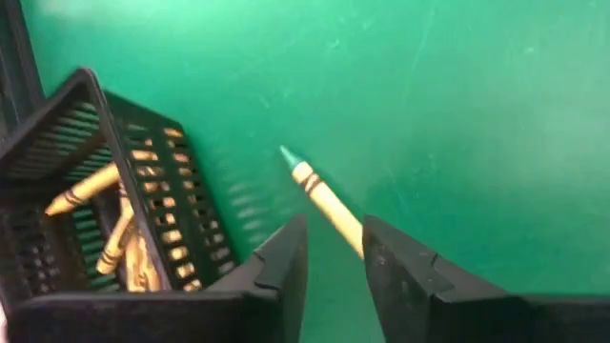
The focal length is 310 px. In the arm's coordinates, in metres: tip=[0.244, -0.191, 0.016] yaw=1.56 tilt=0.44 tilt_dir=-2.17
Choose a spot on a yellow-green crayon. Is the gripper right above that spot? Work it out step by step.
Yellow-green crayon: at (318, 191)
Going straight down, the gripper lands at: (349, 215)
Gap right in the picture ~ -0.014 m
Gap up in the picture ~ 0.010 m
Picture right, in the arm's axes = (cos(yaw), sin(yaw)) = (cos(1.56), sin(1.56)) = (0.011, 1.000)
Picture up, in the arm's axes = (-sin(yaw), cos(yaw)) = (-1.000, 0.011)
Move = gap right * picture right + gap up * picture up = -0.014 * (0.011, 1.000) + 0.010 * (-1.000, 0.011) = (-0.010, -0.014) m
Goal = tip + move = (0.244, -0.191) + (-0.010, -0.014) = (0.234, -0.205) m
Distance to move = sqrt((-0.010)**2 + (-0.014)**2) = 0.017 m
Lined up (within 0.02 m)? 0.017 < 0.02, so yes
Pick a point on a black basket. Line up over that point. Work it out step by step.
Black basket: at (83, 133)
Going straight down, the gripper lands at: (349, 215)
Gap right in the picture ~ -0.120 m
Gap up in the picture ~ 0.035 m
Picture right, in the arm's axes = (cos(yaw), sin(yaw)) = (cos(1.56), sin(1.56)) = (0.011, 1.000)
Picture up, in the arm's axes = (-sin(yaw), cos(yaw)) = (-1.000, 0.011)
Move = gap right * picture right + gap up * picture up = -0.120 * (0.011, 1.000) + 0.035 * (-1.000, 0.011) = (-0.036, -0.120) m
Goal = tip + move = (0.244, -0.191) + (-0.036, -0.120) = (0.208, -0.311) m
Distance to move = sqrt((-0.036)**2 + (-0.120)**2) = 0.125 m
Lined up before the move (within 0.02 m)? 0.125 >= 0.02, so no
